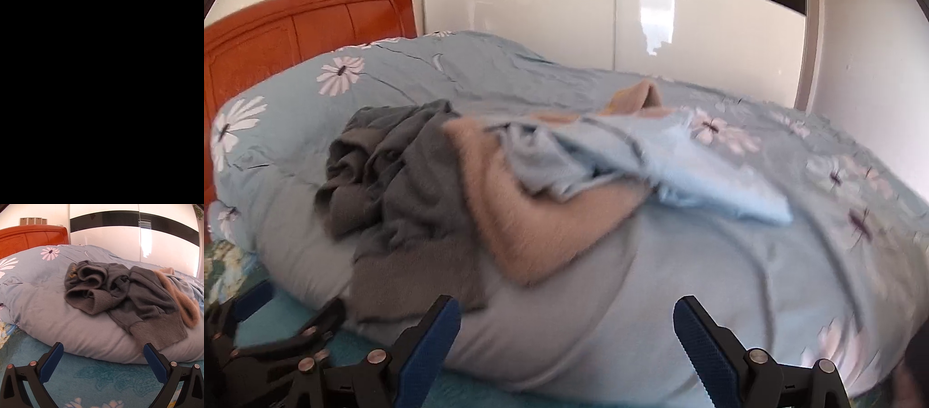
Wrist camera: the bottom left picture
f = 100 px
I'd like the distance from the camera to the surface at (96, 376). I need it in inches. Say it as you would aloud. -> five inches
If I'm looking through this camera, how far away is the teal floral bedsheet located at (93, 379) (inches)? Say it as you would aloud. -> five inches
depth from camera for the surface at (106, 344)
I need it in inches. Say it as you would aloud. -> six inches
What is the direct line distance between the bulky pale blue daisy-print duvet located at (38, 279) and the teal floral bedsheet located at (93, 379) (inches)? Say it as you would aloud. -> twenty-two inches
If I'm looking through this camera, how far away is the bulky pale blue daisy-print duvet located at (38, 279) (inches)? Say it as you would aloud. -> eighteen inches
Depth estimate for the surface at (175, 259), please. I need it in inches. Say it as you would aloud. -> forty-six inches
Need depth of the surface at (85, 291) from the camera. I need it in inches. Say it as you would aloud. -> nine inches
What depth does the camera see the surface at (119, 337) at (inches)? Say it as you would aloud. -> six inches
